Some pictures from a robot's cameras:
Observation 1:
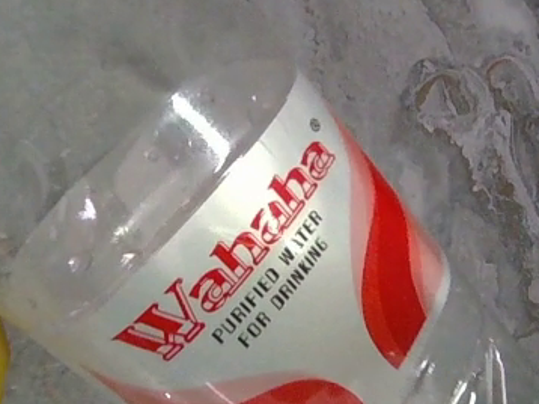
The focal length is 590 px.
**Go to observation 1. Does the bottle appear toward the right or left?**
Left

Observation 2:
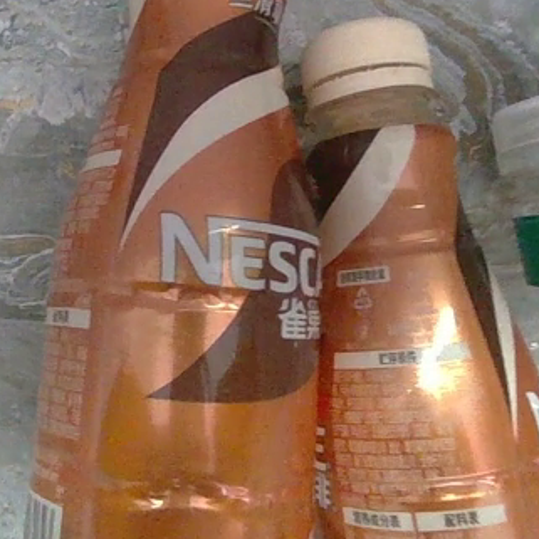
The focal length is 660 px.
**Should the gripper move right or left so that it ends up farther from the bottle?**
Right

